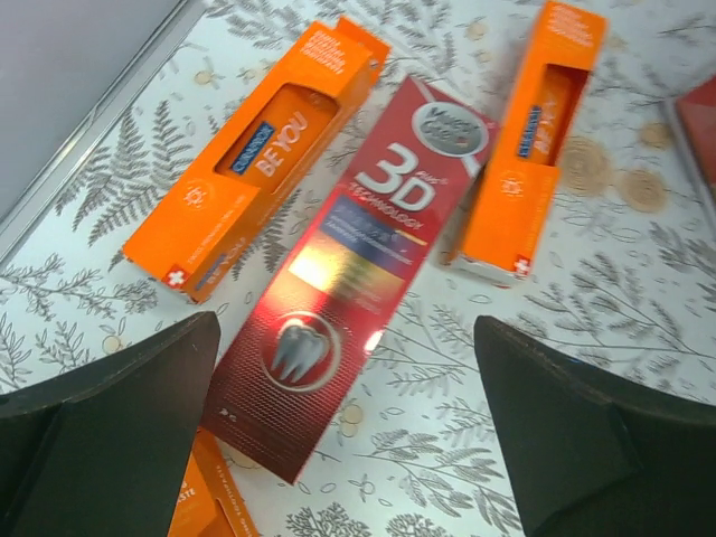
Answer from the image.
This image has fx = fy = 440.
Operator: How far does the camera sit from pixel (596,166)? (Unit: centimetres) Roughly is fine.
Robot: In camera coordinates, pixel (596,166) has a depth of 26 centimetres.
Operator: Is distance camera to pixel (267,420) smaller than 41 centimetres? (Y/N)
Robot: Y
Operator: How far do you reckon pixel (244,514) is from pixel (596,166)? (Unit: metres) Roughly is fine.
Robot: The vector from pixel (244,514) to pixel (596,166) has a length of 0.27 metres.
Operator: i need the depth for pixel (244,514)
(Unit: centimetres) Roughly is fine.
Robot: The camera is separated from pixel (244,514) by 21 centimetres.
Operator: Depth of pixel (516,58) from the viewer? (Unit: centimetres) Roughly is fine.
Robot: The z-distance from the camera to pixel (516,58) is 27 centimetres.
